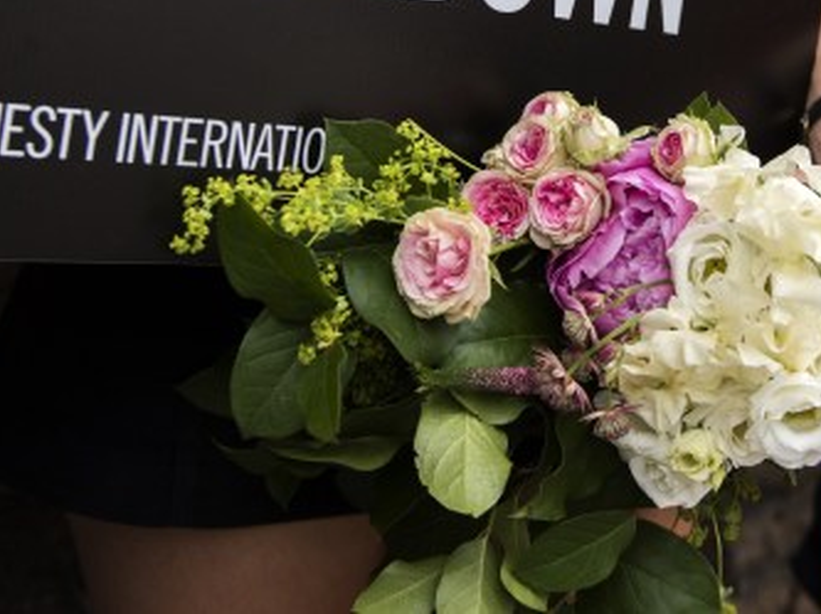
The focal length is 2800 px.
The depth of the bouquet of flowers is 1.28m.
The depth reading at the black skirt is 1.31m.
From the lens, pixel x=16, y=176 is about 1.20m away.
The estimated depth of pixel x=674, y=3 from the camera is 1.42m.
